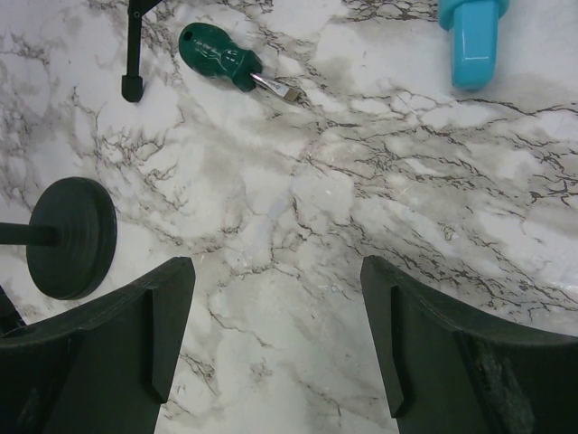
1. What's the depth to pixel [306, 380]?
21.0 centimetres from the camera.
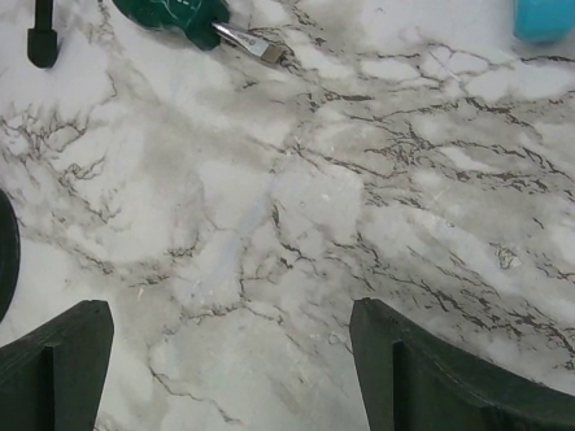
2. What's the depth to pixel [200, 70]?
25.1 centimetres from the camera.
